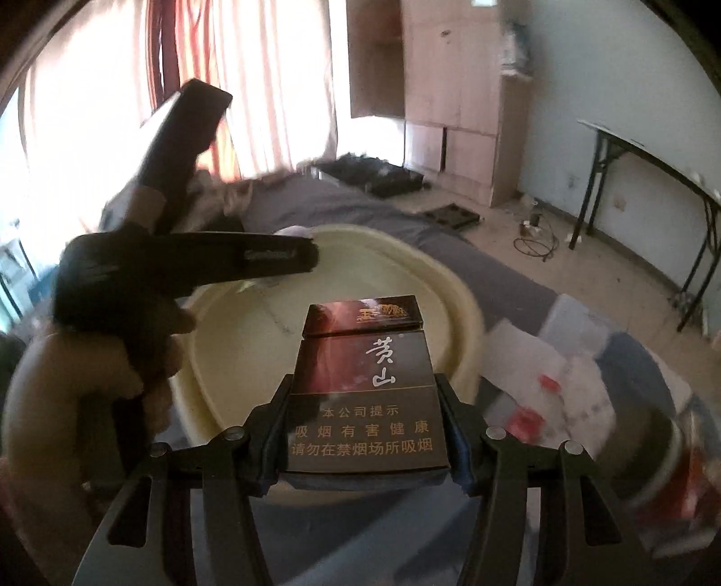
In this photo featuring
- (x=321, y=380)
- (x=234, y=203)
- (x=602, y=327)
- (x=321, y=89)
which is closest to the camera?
(x=321, y=380)

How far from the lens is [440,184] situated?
5.595ft

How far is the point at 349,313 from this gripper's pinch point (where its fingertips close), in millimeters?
35

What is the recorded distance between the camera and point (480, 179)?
145.5 centimetres

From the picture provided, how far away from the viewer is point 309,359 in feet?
0.375

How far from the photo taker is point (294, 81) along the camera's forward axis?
1.413 meters

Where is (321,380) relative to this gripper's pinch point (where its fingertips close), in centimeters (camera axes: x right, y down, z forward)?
(-1.7, -0.8, -2.4)

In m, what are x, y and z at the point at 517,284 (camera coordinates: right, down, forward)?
(0.179, -0.026, 0.288)

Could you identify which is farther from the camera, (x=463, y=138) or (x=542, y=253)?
(x=463, y=138)

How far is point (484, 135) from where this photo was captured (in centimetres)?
126.7

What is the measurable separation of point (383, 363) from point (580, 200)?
1.943m

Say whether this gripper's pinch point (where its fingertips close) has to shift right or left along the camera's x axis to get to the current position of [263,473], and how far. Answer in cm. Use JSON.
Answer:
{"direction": "left", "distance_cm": 3.0}

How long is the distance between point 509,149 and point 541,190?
0.381 metres

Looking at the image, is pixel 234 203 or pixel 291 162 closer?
pixel 234 203

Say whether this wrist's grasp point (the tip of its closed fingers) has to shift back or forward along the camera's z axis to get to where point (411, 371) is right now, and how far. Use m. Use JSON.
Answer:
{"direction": "back", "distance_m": 0.026}

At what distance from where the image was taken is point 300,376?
0.108 m

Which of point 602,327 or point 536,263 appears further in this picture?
point 536,263

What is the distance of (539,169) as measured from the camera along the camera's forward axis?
1417mm

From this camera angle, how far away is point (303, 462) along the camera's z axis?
0.258ft

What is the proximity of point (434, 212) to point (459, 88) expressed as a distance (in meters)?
0.836

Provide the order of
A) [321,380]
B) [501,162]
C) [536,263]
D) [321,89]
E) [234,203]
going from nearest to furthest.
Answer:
[321,380] < [234,203] < [536,263] < [501,162] < [321,89]

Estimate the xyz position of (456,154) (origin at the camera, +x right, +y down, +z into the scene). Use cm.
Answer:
(57.8, -95.3, 148.5)

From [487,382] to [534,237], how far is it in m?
1.385

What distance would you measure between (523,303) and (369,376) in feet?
0.771

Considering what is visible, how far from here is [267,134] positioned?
1564 mm

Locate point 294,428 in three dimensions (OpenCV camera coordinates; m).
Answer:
(-0.024, 0.042, 0.089)

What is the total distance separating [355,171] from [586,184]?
1501 millimetres
